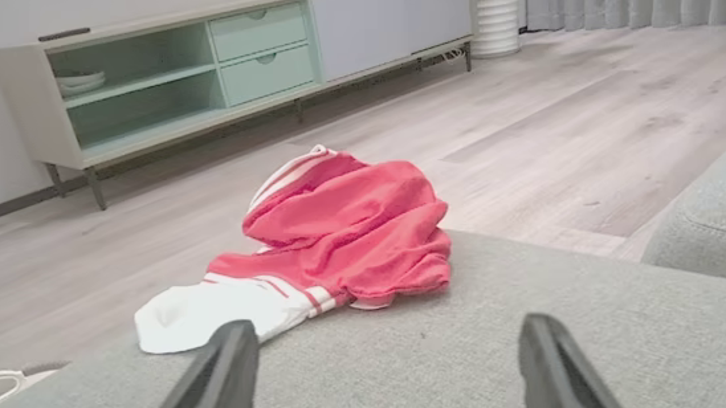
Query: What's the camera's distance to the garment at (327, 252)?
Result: 0.47 meters
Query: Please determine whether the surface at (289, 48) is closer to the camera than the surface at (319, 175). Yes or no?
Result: no
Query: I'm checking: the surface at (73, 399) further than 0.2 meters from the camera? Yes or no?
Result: yes
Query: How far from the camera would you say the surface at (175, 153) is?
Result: 2.64 meters
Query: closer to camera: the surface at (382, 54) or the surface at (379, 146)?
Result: the surface at (379, 146)
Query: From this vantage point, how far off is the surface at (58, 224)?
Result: 2.01 meters
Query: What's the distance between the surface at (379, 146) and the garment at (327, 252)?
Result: 1.79 meters
